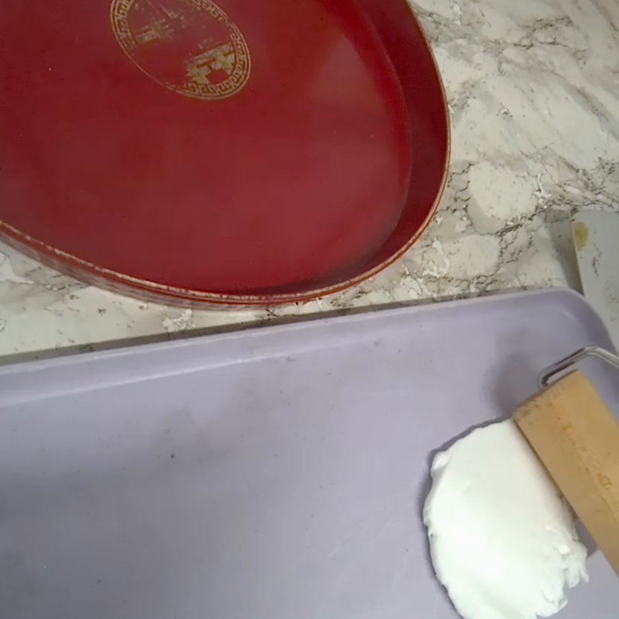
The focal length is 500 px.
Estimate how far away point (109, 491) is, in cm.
17.5
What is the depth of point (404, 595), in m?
0.21
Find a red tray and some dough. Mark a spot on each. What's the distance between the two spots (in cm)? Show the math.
Red tray: pixel (169, 99), depth ≈ 23.9 cm
Dough: pixel (509, 554), depth ≈ 24.4 cm
Gap across the image ≈ 26.5 cm
Depth gap = 24.4 - 23.9 = 0.5 cm
Straight-line distance = sqrt(gap across the image^2 + depth gap^2) = sqrt(26.5^2 + 0.5^2) = 26.5 cm
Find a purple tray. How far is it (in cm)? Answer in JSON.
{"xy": [179, 493], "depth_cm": 18.6}
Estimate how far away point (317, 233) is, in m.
0.26
